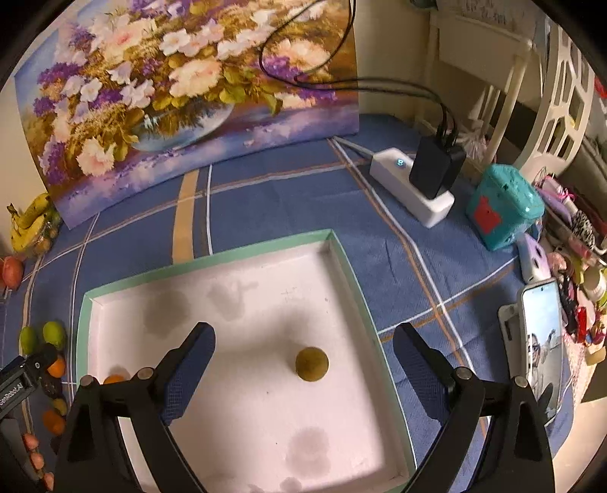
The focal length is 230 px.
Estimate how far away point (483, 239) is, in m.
0.225
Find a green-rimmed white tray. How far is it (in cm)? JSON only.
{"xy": [213, 259], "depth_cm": 20.0}
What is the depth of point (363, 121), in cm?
38.3
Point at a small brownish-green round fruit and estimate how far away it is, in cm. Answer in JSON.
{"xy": [312, 363], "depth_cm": 15.3}
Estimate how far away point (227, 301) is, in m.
0.204
